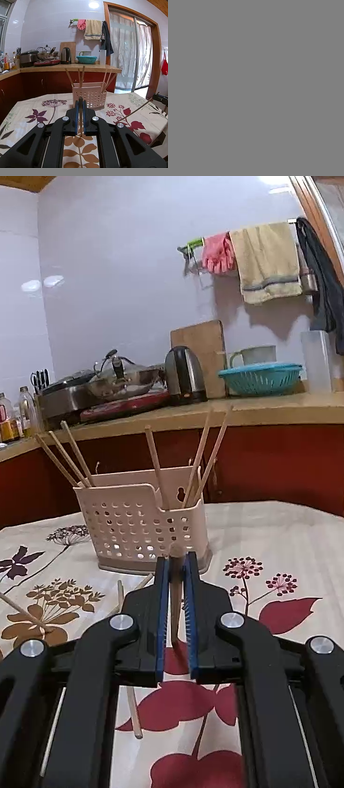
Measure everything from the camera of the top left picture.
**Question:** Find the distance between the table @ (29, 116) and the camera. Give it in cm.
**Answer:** approximately 31.7cm

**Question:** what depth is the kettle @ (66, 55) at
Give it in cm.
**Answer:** approximately 93.8cm

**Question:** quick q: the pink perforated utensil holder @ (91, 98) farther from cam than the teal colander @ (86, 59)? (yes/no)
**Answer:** no

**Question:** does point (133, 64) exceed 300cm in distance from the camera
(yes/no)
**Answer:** no

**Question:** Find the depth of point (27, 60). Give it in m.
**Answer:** approximately 0.836m

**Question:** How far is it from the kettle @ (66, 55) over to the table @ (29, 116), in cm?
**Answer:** approximately 81.5cm

